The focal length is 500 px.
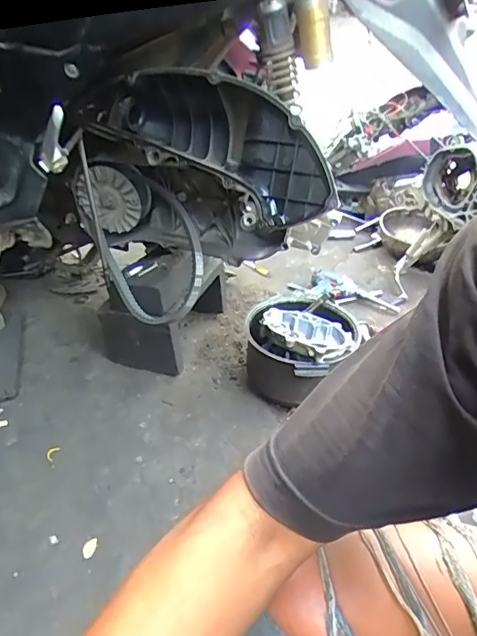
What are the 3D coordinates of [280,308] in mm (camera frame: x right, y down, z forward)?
(89, -20, 1055)

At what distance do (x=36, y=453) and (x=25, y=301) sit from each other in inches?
20.44

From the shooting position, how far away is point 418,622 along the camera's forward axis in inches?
14.01

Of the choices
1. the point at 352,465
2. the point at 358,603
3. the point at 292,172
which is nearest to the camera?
the point at 352,465

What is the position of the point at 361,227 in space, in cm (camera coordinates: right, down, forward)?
(40.9, -30.0, 166.5)

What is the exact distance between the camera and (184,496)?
84.9 centimetres

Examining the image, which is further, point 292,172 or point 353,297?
point 353,297

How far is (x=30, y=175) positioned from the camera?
32.73 inches

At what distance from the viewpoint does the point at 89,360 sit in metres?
1.107

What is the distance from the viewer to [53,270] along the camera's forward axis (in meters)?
1.360

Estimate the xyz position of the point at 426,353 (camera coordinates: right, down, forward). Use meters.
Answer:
(0.100, 0.019, 0.267)

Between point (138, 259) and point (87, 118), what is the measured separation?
321mm

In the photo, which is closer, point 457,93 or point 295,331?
point 457,93

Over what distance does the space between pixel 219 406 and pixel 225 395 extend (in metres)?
0.038

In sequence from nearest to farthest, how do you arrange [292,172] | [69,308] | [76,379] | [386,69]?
[292,172], [76,379], [69,308], [386,69]

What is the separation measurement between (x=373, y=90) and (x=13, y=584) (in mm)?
1644

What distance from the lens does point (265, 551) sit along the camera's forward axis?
11.79 inches

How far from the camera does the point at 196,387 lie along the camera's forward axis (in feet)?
3.483

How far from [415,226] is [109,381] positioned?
1.122m

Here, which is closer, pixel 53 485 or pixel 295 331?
pixel 53 485

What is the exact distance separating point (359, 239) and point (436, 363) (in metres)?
1.452

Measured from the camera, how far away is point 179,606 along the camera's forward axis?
0.891 feet

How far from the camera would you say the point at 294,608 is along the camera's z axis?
14.13 inches
